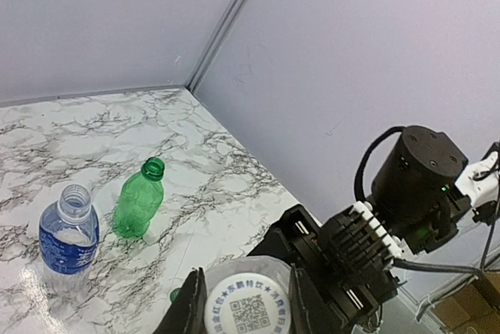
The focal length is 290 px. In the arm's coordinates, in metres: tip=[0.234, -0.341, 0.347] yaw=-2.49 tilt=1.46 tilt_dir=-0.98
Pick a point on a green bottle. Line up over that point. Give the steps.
Green bottle: at (141, 194)
Going straight down, the gripper lands at: (248, 284)
Error right in the image ≈ -0.038 m
Error up in the image ≈ 0.219 m
Image right, in the arm's axes = (cos(yaw), sin(yaw)) = (cos(-2.49), sin(-2.49)) = (-0.795, -0.606)
Image up, in the arm's axes = (-sin(yaw), cos(yaw)) = (0.606, -0.795)
Move = error right × image right + error up × image up = -0.038 × (-0.795, -0.606) + 0.219 × (0.606, -0.795) = (0.163, -0.151) m
New position = tip + move = (0.234, -0.341) + (0.163, -0.151) = (0.397, -0.492) m
Distance to move = √(0.163² + (-0.151)²) = 0.222 m
Already lined up (within 0.02 m)? 0.222 ≥ 0.02, so no
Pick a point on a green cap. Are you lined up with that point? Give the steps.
Green cap: at (153, 168)
Going straight down, the gripper lands at: (248, 284)
Error right in the image ≈ -0.039 m
Error up in the image ≈ 0.235 m
Image right, in the arm's axes = (cos(yaw), sin(yaw)) = (cos(-2.49), sin(-2.49)) = (-0.795, -0.606)
Image up, in the arm's axes = (-sin(yaw), cos(yaw)) = (0.606, -0.795)
Move = error right × image right + error up × image up = -0.039 × (-0.795, -0.606) + 0.235 × (0.606, -0.795) = (0.173, -0.163) m
New position = tip + move = (0.234, -0.341) + (0.173, -0.163) = (0.407, -0.504) m
Distance to move = √(0.173² + (-0.163)²) = 0.238 m
Lined up (within 0.02 m)? 0.238 ≥ 0.02, so no
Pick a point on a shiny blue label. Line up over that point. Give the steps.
Shiny blue label: at (65, 258)
Going straight down, the gripper lands at: (248, 284)
Error right in the image ≈ -0.089 m
Error up in the image ≈ 0.077 m
Image right, in the arm's axes = (cos(yaw), sin(yaw)) = (cos(-2.49), sin(-2.49)) = (-0.795, -0.606)
Image up, in the arm's axes = (-sin(yaw), cos(yaw)) = (0.606, -0.795)
Move = error right × image right + error up × image up = -0.089 × (-0.795, -0.606) + 0.077 × (0.606, -0.795) = (0.117, -0.007) m
New position = tip + move = (0.234, -0.341) + (0.117, -0.007) = (0.351, -0.348) m
Distance to move = √(0.117² + (-0.007)²) = 0.117 m
Already lined up (within 0.02 m)? 0.117 ≥ 0.02, so no
